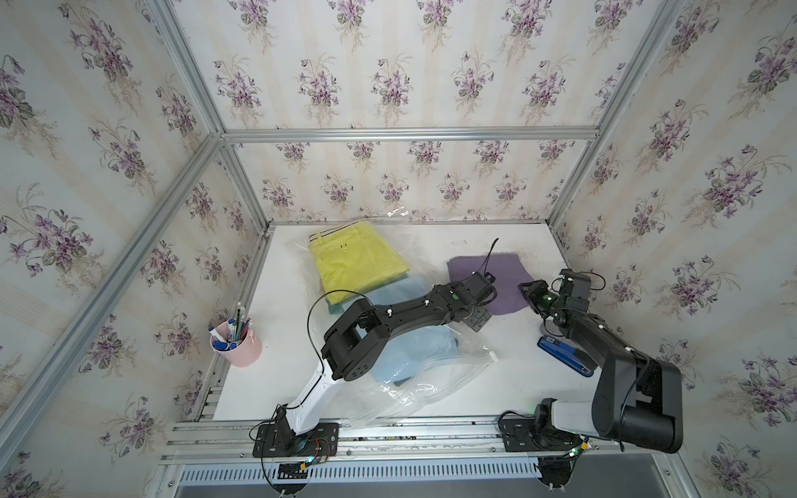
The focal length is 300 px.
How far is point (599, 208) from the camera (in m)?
1.012
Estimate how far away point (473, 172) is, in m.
1.114
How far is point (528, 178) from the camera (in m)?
1.137
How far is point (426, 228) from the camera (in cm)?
124.4
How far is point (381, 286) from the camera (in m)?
0.970
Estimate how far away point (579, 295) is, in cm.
70.1
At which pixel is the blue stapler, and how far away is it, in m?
(565, 355), 0.871 m
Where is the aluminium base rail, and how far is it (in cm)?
(450, 451), 74.0 cm
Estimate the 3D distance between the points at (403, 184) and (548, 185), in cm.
55.5
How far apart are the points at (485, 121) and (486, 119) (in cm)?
0.8
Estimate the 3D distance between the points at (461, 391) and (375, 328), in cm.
40.3
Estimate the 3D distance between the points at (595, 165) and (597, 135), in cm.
10.6
